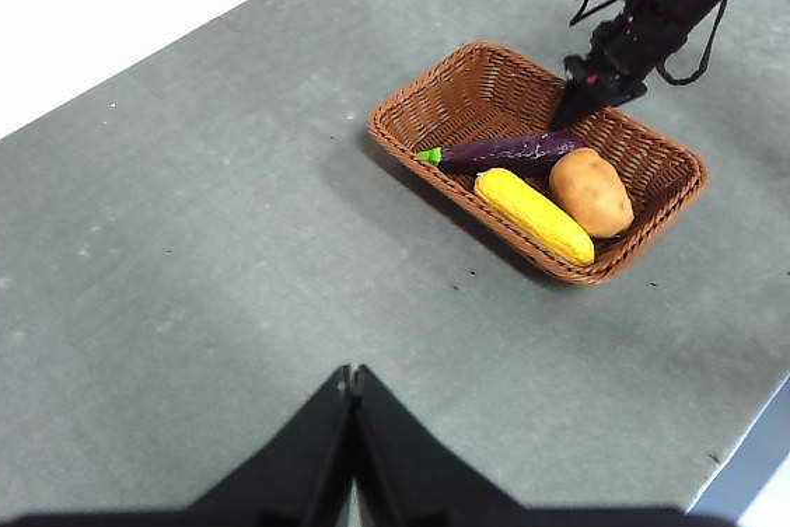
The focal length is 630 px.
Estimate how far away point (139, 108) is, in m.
0.794
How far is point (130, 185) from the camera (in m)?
0.720
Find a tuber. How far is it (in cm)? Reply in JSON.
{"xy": [593, 191], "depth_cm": 59.2}
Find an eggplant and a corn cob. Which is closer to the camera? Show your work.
Eggplant: at (502, 149), depth ≈ 65.1 cm
Corn cob: at (531, 213), depth ≈ 58.7 cm
Comparison: 58.7 < 65.1
Closer to the camera: corn cob
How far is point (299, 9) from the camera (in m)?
0.893
